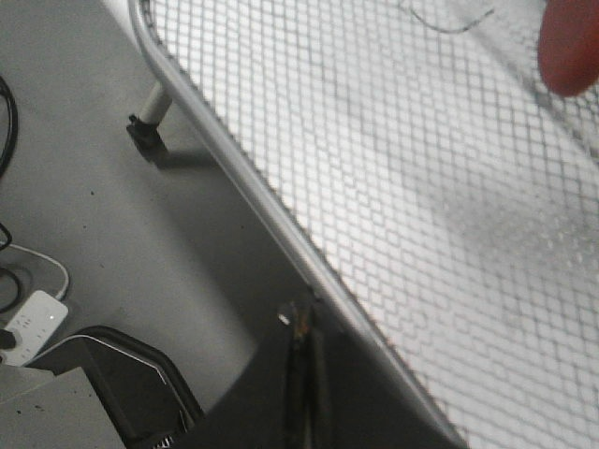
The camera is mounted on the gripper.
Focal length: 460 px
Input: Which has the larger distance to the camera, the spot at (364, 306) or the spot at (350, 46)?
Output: the spot at (350, 46)
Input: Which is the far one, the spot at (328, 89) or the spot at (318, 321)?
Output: the spot at (328, 89)
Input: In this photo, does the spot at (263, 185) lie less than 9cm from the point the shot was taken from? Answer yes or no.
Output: no
